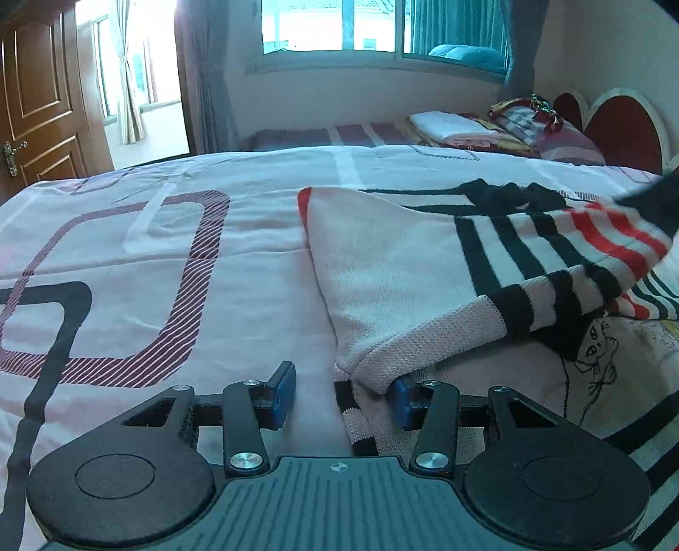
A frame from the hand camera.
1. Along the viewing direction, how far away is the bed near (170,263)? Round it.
It's roughly 23cm from the lens.
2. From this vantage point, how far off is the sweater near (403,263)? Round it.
About 19cm from the camera.
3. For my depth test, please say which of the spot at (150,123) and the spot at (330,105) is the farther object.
The spot at (150,123) is deeper.
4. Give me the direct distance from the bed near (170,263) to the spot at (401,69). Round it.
It's about 188cm.
